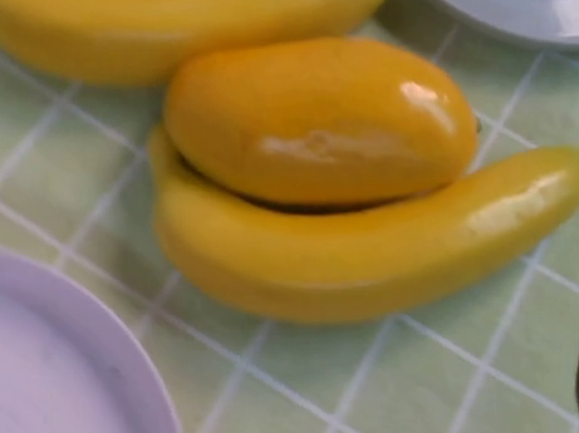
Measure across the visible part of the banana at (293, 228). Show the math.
True span ≈ 14.2 cm
Edges: (155, 222), (539, 239)
Span in pixels = √((539 − 155)² + (239 − 222)²) = 384 px
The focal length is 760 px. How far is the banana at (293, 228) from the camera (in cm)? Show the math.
Distance = focal length × true span ÷ span in pixels = 760 × 14.2 ÷ 384 = 28.1 cm
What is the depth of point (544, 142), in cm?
32.6
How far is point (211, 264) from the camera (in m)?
0.261
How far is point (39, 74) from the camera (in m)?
0.313
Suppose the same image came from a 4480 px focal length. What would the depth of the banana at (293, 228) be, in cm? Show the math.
Distance = focal length × true span ÷ span in pixels = 4480 × 14.2 ÷ 384 = 165.7 cm
